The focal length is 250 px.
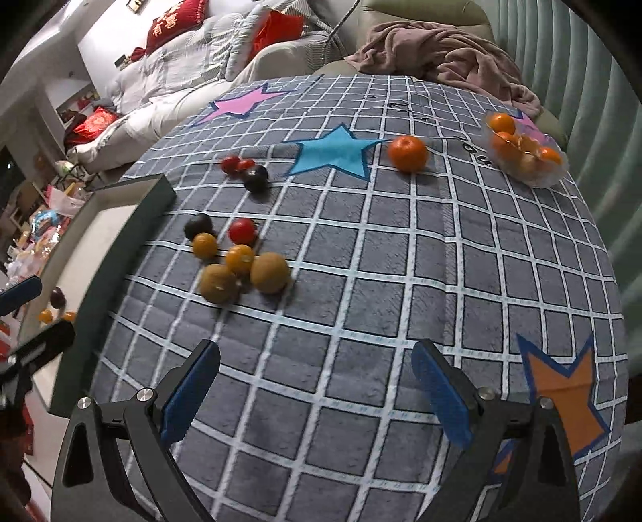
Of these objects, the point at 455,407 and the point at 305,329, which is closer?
the point at 455,407

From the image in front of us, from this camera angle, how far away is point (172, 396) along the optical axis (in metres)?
0.066

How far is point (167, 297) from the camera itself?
7.01 inches

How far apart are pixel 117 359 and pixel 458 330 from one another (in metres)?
0.262

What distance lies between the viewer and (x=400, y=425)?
111 mm

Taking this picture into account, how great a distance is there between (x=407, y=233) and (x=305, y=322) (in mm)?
100

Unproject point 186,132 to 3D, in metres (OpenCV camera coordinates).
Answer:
(-0.250, -0.277, 0.375)

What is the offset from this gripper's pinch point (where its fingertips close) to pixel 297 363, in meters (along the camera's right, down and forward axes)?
(-0.011, 0.016, 0.010)

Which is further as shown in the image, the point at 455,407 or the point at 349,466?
the point at 349,466

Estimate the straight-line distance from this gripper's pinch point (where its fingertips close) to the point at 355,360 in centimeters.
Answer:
2.7

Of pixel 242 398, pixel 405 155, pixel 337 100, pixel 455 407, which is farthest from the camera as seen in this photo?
pixel 337 100

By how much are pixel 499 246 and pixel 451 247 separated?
0.159ft

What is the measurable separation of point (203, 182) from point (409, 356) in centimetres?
27.4

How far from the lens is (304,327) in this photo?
5.92 inches

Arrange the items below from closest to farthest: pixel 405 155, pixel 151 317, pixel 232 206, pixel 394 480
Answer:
1. pixel 394 480
2. pixel 151 317
3. pixel 405 155
4. pixel 232 206

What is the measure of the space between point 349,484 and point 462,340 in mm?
108

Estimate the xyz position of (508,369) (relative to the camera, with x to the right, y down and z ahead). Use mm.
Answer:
(123, 61, 113)

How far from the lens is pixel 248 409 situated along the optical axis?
128 mm

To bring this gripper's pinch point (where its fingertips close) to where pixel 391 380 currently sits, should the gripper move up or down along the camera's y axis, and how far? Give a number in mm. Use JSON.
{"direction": "down", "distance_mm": 24}

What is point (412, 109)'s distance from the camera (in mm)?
296

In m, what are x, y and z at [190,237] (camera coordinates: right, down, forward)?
(-0.107, -0.032, 0.193)

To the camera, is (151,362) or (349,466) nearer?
(349,466)

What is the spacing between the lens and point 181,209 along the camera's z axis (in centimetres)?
23.5

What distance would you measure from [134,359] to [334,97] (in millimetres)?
462

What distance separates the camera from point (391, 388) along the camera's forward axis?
124 millimetres

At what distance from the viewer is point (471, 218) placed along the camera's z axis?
0.575ft

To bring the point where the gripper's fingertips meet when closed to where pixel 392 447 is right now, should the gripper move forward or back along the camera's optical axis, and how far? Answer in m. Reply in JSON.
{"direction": "back", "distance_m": 0.024}
